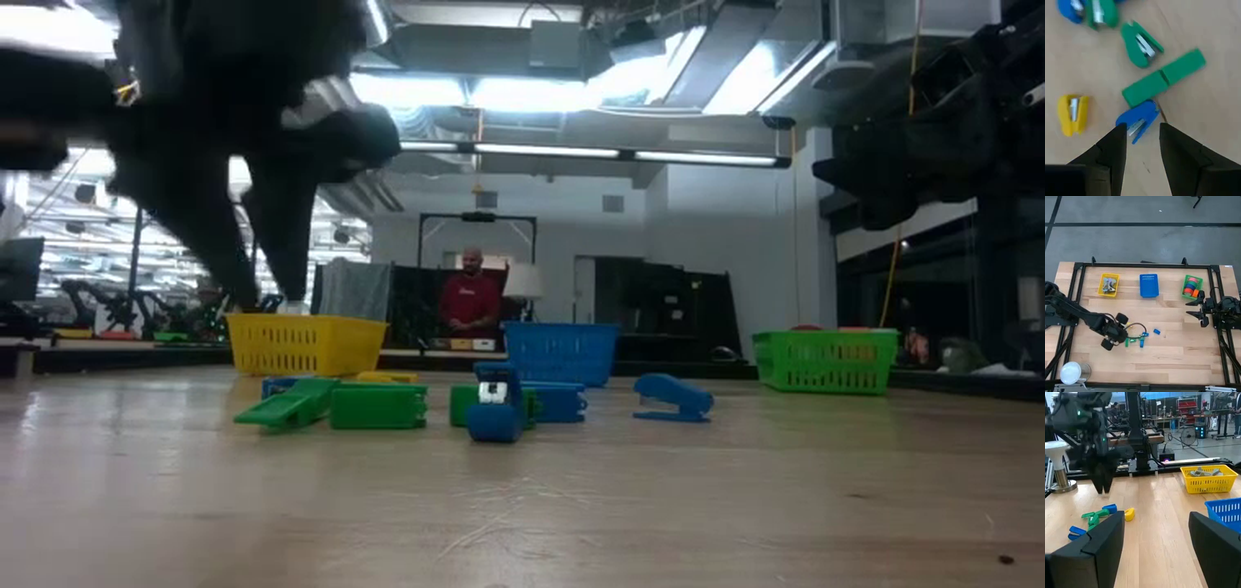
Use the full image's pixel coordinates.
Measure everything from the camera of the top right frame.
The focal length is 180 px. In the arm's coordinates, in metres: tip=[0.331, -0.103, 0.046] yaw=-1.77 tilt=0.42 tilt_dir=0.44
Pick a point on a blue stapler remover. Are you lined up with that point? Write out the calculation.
Blue stapler remover: pixel (1138, 120)
Where the gripper would land: (1151, 121)
Offset right in the picture ≈ -0.012 m
Offset up in the picture ≈ 0.002 m
Picture right, in the arm's axes = (cos(yaw), sin(yaw)) = (cos(-1.77), sin(-1.77)) = (-0.198, -0.980)
Picture up, in the arm's axes = (-sin(yaw), cos(yaw)) = (0.980, -0.198)
Move = offset right × picture right + offset up × picture up = -0.012 × (-0.198, -0.980) + 0.002 × (0.980, -0.198) = (0.004, 0.011) m
Target = tip + move = (0.331, -0.103) + (0.004, 0.011) = (0.335, -0.092) m
Distance to move = √(0.004² + 0.011²) = 0.012 m
Lined up (within 0.02 m)? 0.012 < 0.02, so yes
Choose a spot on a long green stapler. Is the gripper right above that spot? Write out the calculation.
Long green stapler: pixel (1163, 78)
Where the gripper would land: (1151, 121)
Offset right in the picture ≈ 0.010 m
Offset up in the picture ≈ 0.038 m
Picture right, in the arm's axes = (cos(yaw), sin(yaw)) = (cos(-1.77), sin(-1.77)) = (-0.198, -0.980)
Picture up, in the arm's axes = (-sin(yaw), cos(yaw)) = (0.980, -0.198)
Move = offset right × picture right + offset up × picture up = 0.010 × (-0.198, -0.980) + 0.038 × (0.980, -0.198) = (0.035, -0.017) m
Target = tip + move = (0.331, -0.103) + (0.035, -0.017) = (0.366, -0.120) m
Distance to move = √(0.035² + (-0.017)²) = 0.039 m
Lined up (within 0.02 m)? 0.039 ≥ 0.02, so no
